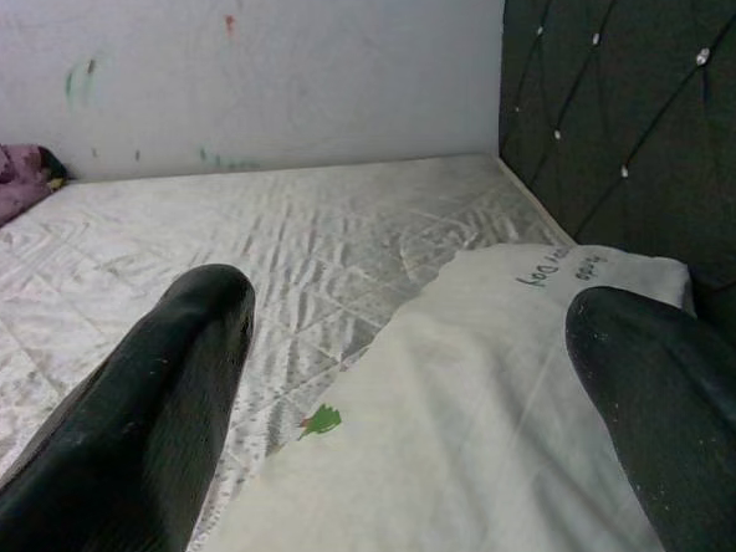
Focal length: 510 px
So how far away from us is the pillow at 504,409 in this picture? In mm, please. approximately 369mm
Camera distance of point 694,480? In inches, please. approximately 2.6in
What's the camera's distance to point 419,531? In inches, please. approximately 12.5in
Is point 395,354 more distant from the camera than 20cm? yes
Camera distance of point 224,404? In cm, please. approximately 9.2cm
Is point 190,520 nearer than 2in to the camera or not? no
